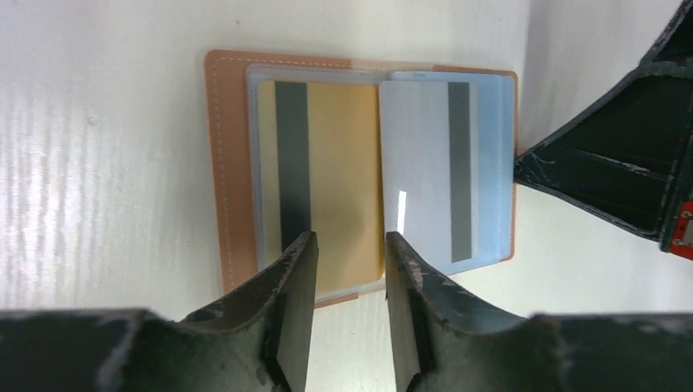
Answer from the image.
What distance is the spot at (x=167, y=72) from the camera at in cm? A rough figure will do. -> 13 cm
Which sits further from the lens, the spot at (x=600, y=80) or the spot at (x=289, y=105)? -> The spot at (x=600, y=80)
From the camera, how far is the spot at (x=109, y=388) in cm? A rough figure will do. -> 3 cm
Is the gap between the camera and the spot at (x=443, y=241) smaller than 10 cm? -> Nope
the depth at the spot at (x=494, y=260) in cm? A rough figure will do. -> 21 cm
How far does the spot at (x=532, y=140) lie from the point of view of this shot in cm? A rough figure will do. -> 22 cm
